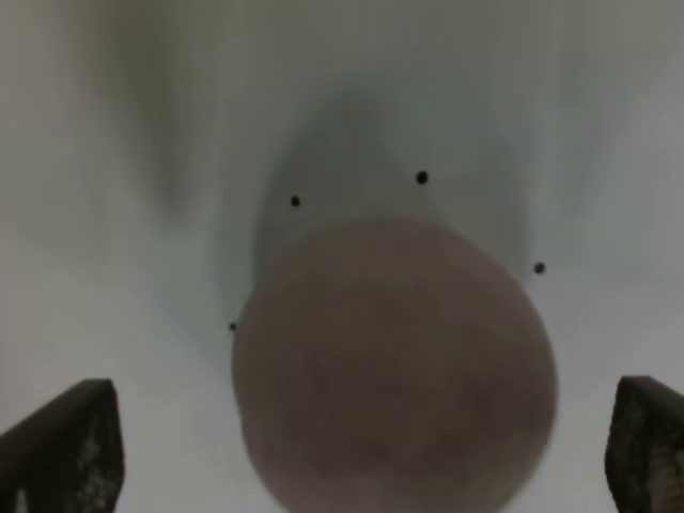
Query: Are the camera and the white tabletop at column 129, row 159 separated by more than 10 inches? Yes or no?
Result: no
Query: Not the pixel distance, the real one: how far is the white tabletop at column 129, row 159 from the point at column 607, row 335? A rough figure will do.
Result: Between the white tabletop at column 129, row 159 and the point at column 607, row 335, the distance is 5 inches.
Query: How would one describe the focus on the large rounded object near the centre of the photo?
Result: Soft and blurred.
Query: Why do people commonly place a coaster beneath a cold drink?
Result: A coaster protects the surface beneath from moisture and water rings.
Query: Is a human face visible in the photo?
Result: No, none is visible.
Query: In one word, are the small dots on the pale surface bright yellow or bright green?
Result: Black.
